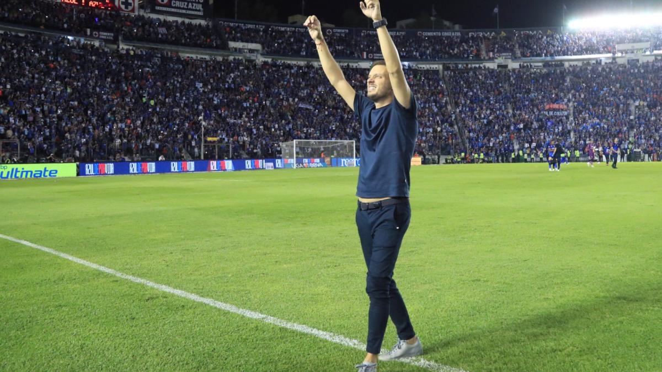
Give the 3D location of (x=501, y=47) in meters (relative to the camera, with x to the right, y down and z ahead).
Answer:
(23.71, -19.23, 77.69)

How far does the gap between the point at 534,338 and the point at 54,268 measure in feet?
21.1

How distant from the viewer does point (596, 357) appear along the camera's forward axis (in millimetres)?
4223

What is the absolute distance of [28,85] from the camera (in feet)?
137

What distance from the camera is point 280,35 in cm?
6900

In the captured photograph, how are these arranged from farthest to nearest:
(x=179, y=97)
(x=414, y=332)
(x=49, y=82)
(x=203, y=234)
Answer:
(x=179, y=97) → (x=49, y=82) → (x=203, y=234) → (x=414, y=332)

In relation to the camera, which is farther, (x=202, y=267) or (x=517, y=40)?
(x=517, y=40)

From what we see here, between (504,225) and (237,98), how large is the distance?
154ft

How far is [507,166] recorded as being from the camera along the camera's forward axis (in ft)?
156

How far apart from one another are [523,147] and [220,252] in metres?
60.9

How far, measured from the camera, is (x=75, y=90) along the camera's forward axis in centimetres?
4400

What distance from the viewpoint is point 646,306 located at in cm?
557

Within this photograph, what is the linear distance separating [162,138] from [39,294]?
40018mm

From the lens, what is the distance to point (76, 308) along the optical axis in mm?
5781

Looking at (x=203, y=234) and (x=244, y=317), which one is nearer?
(x=244, y=317)

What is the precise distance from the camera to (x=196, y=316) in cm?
545

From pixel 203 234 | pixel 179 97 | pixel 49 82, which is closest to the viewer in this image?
pixel 203 234

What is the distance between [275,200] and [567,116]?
59.3 metres

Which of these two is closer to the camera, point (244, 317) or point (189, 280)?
point (244, 317)

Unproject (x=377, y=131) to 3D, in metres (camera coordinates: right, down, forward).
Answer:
(0.34, -0.40, 4.12)

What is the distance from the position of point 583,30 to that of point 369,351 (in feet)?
277

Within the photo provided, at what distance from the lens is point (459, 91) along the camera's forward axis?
7175cm

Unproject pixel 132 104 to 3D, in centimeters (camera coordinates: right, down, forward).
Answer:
(-1656, -675, 4659)
